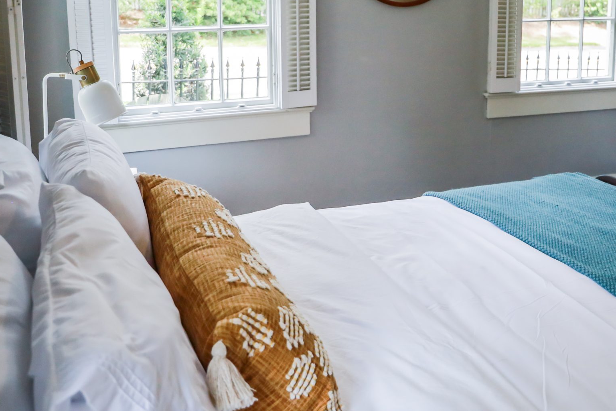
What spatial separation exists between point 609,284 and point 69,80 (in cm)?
262

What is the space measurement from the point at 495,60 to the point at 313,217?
7.26 ft

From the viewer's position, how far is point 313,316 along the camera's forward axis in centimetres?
192

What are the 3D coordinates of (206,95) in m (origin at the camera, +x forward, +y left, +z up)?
(4.00, 0.50, 0.55)

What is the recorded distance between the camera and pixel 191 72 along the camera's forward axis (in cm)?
394

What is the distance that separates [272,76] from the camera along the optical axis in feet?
13.3

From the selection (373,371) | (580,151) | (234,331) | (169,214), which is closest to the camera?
(234,331)

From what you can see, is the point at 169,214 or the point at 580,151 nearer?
the point at 169,214

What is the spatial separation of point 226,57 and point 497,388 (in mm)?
2734

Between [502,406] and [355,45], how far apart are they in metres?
2.87

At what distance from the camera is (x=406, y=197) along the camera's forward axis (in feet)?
14.5

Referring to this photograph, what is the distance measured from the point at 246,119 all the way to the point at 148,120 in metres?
0.48

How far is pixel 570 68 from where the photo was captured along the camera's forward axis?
15.4 ft

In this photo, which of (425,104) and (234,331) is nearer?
(234,331)

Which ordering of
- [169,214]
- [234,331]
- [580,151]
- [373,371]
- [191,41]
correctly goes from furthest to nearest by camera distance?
1. [580,151]
2. [191,41]
3. [169,214]
4. [373,371]
5. [234,331]

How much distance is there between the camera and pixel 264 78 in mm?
4067

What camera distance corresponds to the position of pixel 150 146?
12.7 ft

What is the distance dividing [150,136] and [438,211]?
1671 millimetres

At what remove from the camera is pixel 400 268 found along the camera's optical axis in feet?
7.36

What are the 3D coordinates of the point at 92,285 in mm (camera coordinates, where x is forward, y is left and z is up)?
(1329, 349, -129)

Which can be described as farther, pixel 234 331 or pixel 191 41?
pixel 191 41

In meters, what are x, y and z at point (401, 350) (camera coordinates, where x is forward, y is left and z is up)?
(1.75, -0.21, -0.32)

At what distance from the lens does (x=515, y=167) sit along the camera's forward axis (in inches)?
183
